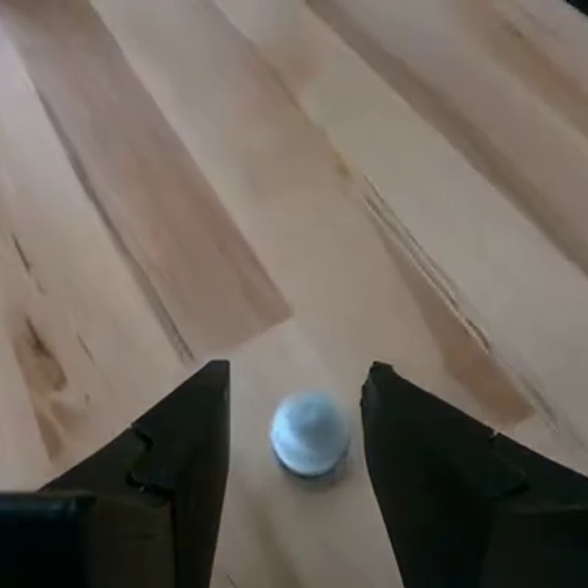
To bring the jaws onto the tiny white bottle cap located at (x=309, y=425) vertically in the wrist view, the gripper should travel 0.5 in down.
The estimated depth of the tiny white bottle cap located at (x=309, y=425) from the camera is 4.8 in.
